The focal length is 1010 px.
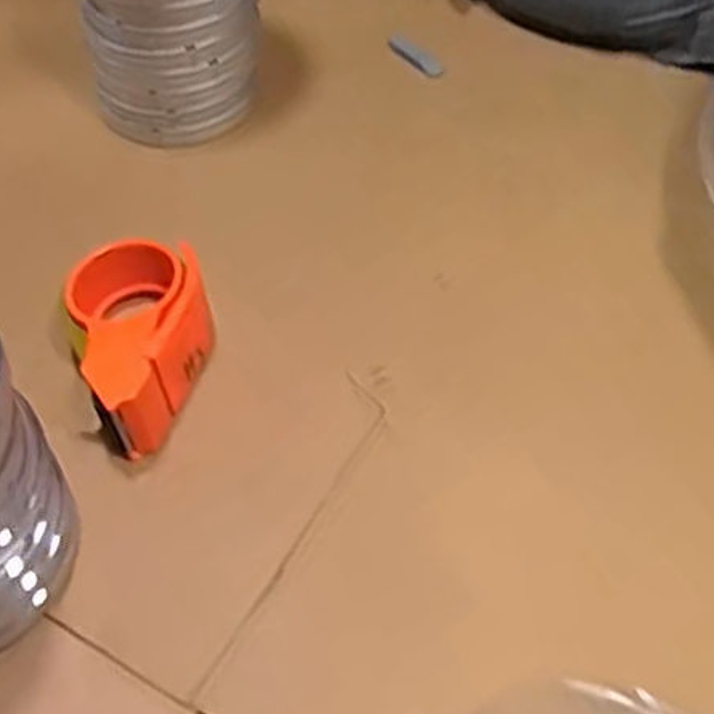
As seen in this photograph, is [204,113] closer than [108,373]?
No

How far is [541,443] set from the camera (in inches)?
25.36

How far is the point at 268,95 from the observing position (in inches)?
33.07

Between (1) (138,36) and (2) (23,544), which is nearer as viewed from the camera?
(2) (23,544)

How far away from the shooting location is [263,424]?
0.65 meters

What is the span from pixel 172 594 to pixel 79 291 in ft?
0.71

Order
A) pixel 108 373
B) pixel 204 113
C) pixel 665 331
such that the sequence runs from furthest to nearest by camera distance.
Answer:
pixel 204 113 → pixel 665 331 → pixel 108 373

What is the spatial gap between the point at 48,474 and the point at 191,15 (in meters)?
0.34

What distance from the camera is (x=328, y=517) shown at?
1.988ft

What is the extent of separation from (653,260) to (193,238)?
39.8 cm

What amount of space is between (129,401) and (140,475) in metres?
0.06

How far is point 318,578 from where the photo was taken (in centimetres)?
58.8

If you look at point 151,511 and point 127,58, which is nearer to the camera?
point 151,511

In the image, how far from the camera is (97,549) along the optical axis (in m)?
0.59

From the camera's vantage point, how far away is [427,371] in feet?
2.19

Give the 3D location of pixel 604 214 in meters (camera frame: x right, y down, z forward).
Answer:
(0.182, -0.106, 0.744)

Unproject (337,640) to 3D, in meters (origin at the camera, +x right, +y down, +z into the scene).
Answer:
(-0.011, 0.153, 0.573)

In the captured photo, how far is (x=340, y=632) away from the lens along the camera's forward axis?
575 mm

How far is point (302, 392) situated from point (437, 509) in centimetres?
11.6

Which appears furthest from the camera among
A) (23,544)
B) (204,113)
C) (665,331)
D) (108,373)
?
(204,113)

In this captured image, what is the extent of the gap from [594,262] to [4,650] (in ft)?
1.48

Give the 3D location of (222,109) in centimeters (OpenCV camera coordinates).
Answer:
(-10.8, -19.7, 78.7)

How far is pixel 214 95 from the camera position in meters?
0.77
